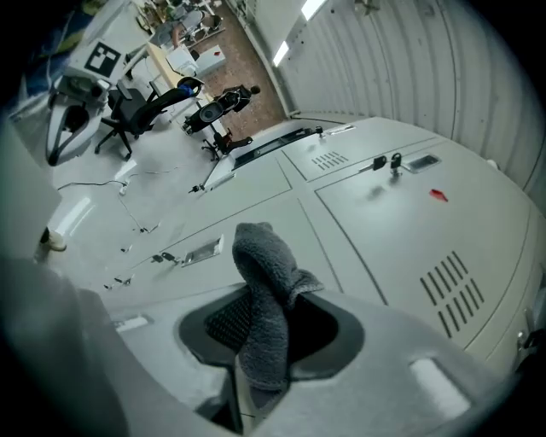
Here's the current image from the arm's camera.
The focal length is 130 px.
what's the real distance the point at <371, 249> to the grey cloth at <267, 281>
No need to be exact. Reply in plain English.
Answer: About 11 centimeters.
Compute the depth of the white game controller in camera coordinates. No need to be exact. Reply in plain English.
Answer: I can't answer that: there isn't a white game controller in the photo.
Which is nearer to the camera, would you say: the point at <320, 194> or the point at <342, 285>? Reply in plain English.
Answer: Pretty sure it's the point at <342, 285>.
